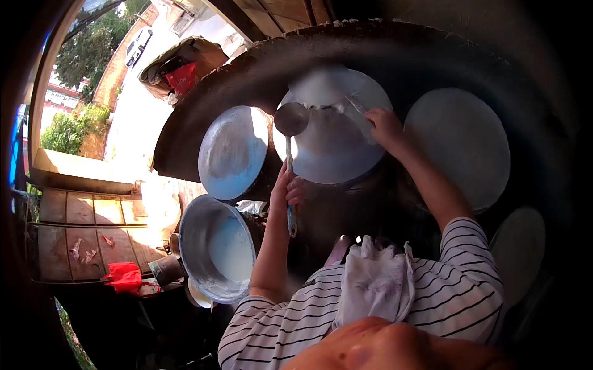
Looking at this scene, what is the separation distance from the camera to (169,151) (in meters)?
0.840

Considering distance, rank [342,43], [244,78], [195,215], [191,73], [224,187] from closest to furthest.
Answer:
[342,43], [224,187], [244,78], [195,215], [191,73]

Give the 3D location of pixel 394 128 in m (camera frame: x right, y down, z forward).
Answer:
(0.219, -0.118, 0.392)

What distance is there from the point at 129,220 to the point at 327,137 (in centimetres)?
261.7

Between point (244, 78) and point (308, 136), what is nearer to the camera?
point (308, 136)

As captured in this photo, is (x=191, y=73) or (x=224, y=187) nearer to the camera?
(x=224, y=187)

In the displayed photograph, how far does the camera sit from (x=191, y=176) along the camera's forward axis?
0.994 metres

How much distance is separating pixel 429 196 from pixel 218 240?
104.0cm

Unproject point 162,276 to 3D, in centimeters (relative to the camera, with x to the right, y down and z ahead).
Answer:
(-128.3, 91.2, 124.4)

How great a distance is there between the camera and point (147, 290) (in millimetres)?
1170

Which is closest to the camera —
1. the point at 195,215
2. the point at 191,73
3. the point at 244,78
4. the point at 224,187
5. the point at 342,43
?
the point at 342,43

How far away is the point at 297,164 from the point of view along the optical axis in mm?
556

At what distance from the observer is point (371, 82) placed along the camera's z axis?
1.596 ft

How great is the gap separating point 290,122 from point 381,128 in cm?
23.5

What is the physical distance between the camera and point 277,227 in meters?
0.414

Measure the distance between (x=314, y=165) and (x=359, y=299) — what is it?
1.312ft

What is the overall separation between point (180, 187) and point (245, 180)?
201.5 centimetres

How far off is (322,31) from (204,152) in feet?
2.167

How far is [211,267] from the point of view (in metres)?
0.943

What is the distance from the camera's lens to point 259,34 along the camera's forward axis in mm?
1544

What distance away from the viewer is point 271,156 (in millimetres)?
608

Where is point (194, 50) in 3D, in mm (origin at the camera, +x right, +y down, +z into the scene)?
(-950, -1160, 1221)
